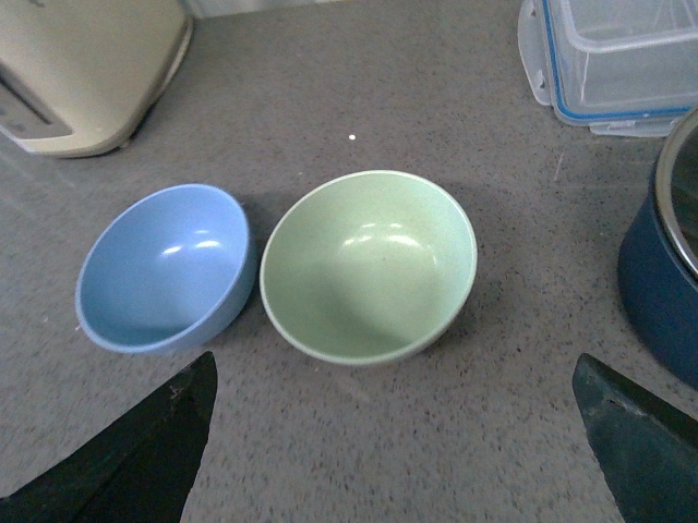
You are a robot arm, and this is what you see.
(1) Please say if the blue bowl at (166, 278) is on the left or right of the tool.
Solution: Confirmed: left.
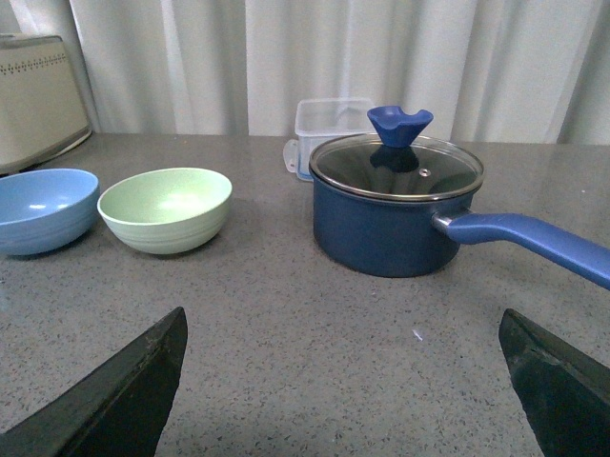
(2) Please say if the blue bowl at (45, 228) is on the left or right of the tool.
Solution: Confirmed: left.
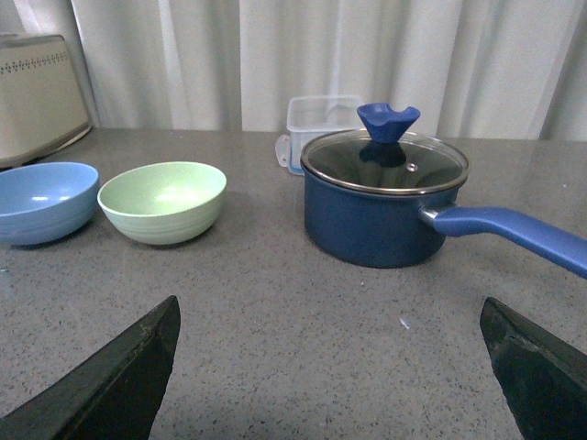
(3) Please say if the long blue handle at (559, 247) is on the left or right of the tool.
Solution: Confirmed: right.
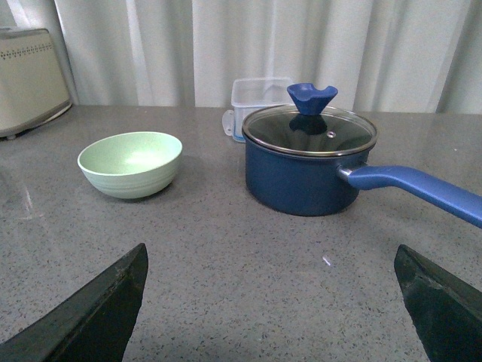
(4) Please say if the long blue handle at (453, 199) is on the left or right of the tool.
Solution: Confirmed: right.
